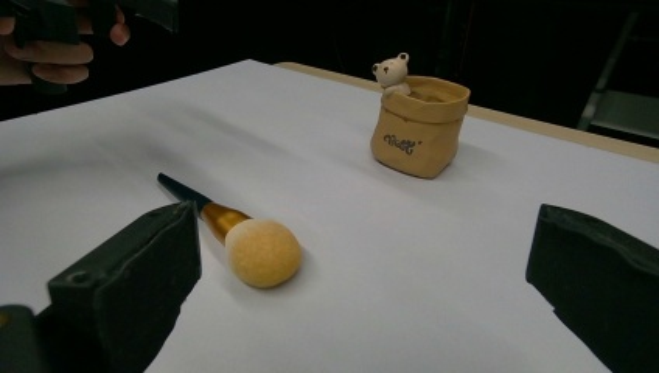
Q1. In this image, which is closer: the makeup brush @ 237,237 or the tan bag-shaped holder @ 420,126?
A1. makeup brush

